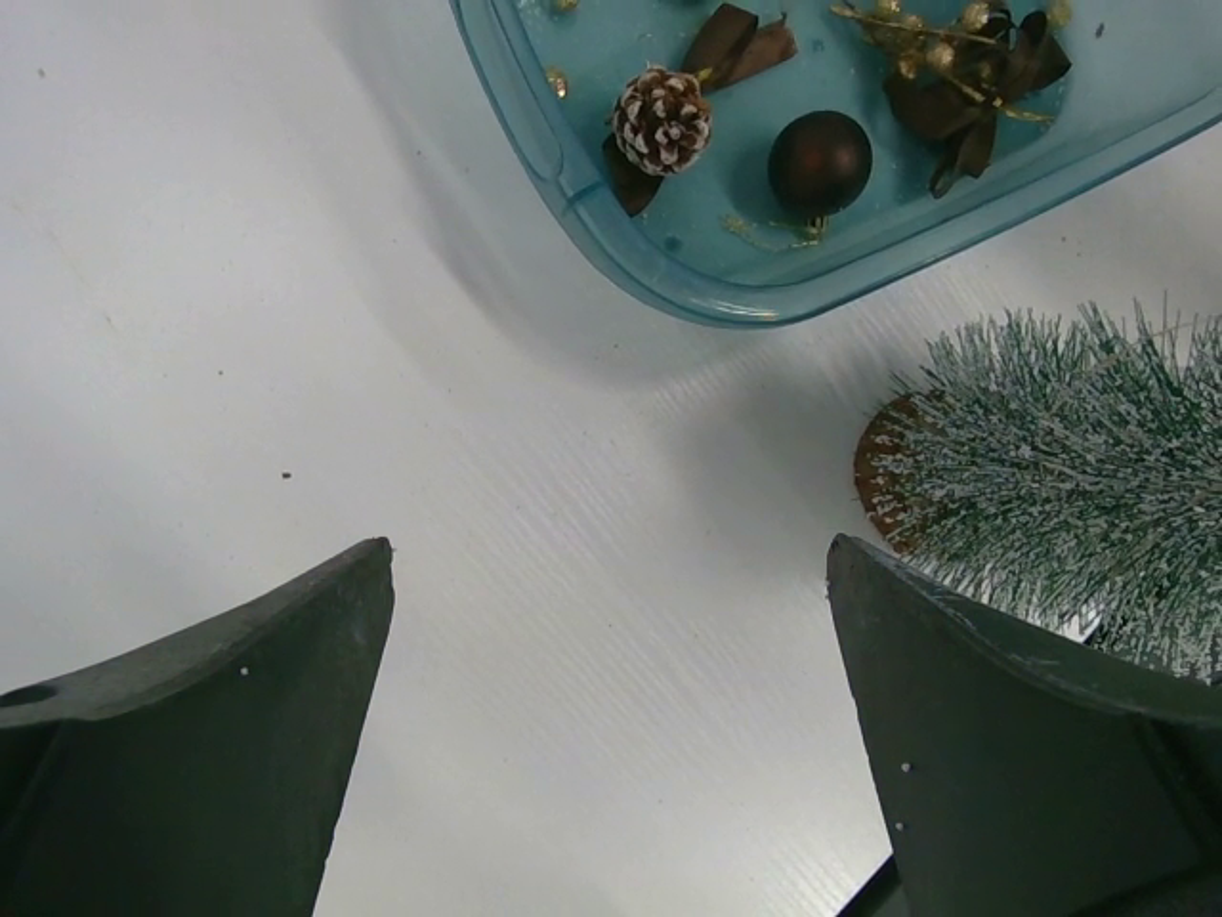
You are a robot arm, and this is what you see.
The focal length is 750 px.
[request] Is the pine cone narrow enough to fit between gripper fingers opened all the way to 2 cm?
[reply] No.
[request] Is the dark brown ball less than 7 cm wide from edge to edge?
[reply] Yes.
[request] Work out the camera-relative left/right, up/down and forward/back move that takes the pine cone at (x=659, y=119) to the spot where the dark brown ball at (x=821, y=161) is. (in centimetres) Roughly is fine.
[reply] Right 7 cm / down 1 cm / forward 1 cm.
